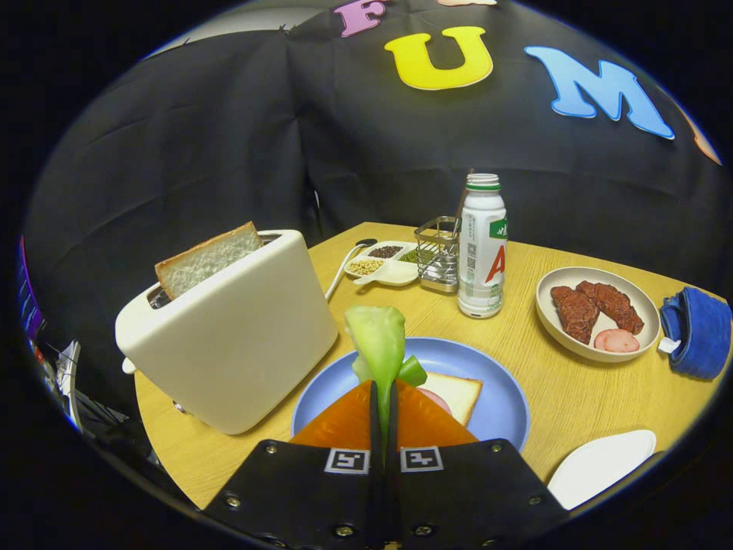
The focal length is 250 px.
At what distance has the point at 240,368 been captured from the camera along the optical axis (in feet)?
0.633

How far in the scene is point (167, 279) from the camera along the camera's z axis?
6.51 inches

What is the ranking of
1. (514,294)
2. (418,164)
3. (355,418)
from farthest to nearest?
(418,164) > (514,294) > (355,418)

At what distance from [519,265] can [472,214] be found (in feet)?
0.817

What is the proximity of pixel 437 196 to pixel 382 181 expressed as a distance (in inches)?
7.18

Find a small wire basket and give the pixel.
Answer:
(437, 257)

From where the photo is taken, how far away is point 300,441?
0.073m

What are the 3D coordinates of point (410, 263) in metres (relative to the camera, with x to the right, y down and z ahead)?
(0.077, -0.024, 0.435)

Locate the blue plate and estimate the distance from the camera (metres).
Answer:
[498,397], 0.186 metres

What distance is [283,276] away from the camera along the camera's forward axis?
225mm

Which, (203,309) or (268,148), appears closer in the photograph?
(203,309)

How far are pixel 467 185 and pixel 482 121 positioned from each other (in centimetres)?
39.1

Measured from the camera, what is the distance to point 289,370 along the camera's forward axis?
0.247 m

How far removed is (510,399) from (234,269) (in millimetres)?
275

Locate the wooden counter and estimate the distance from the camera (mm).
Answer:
(573,397), 162 mm

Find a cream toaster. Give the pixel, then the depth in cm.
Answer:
(237, 335), 19.0 cm

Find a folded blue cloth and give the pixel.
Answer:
(699,332)

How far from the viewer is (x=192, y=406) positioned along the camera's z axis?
15.0cm

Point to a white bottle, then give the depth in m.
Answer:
[482,248], 0.250 m

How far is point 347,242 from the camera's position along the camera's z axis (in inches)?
25.30

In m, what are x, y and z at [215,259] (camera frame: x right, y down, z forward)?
(-0.142, -0.018, 0.205)

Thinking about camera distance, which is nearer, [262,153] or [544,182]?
[544,182]

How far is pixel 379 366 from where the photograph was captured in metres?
0.144
